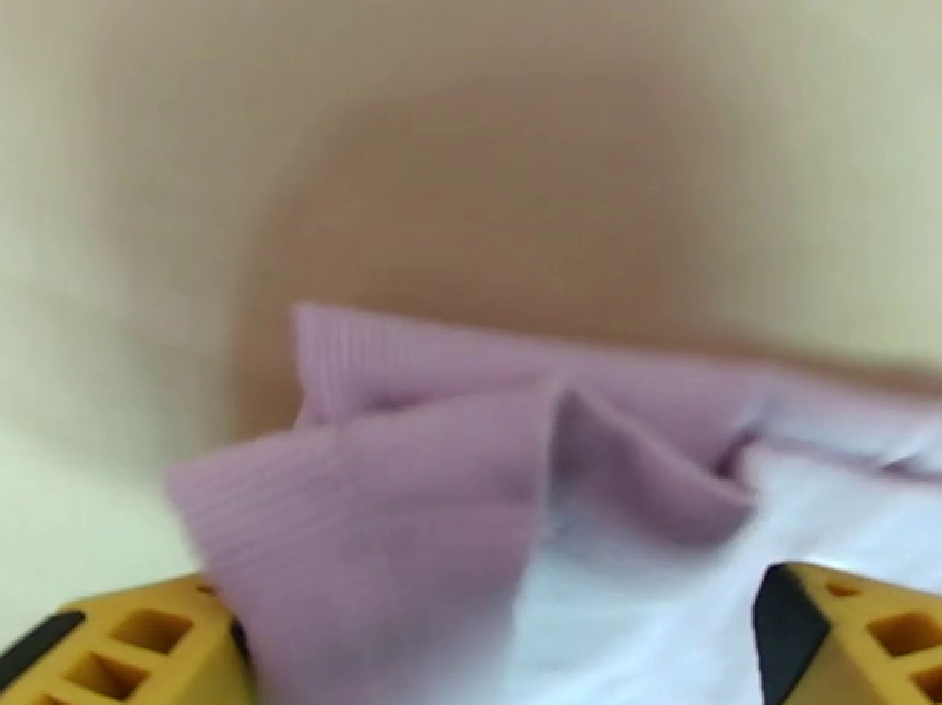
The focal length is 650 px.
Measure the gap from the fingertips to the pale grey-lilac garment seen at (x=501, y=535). About 2.3 cm
